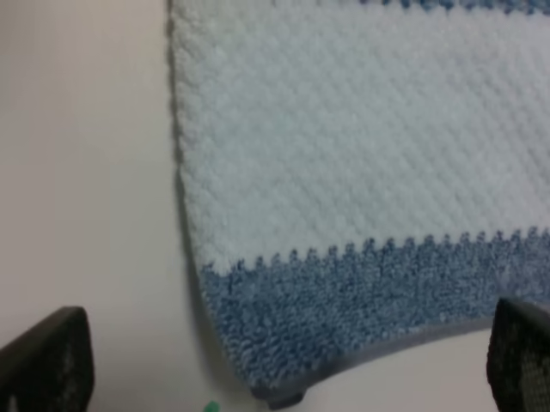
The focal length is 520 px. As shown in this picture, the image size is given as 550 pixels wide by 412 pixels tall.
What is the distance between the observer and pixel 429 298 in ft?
0.71

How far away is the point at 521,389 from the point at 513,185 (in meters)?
0.13

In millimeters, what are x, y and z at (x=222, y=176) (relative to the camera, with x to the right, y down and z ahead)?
(-19, -11, 181)

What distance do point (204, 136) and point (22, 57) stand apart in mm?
61

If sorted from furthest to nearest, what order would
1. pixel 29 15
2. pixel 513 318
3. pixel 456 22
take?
pixel 456 22, pixel 29 15, pixel 513 318

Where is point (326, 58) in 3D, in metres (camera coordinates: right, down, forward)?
(0.017, -0.052, 0.184)

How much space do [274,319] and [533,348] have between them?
0.10 meters

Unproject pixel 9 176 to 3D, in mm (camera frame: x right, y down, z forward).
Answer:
(-88, -10, 174)

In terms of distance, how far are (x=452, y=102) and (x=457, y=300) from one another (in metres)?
0.08

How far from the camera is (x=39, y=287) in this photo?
18.6 centimetres

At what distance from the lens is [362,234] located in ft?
0.67

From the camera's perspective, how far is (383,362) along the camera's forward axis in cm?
23.8

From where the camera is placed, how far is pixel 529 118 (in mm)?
199

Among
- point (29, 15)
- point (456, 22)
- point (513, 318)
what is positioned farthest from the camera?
point (456, 22)

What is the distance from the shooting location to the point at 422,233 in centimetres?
21.1

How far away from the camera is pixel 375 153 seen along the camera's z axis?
7.76 inches

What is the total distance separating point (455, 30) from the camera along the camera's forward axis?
19.2 cm

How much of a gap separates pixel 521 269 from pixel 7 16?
217 millimetres

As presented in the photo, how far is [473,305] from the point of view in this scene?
224 millimetres

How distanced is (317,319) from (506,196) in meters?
0.09

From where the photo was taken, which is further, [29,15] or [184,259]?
[184,259]
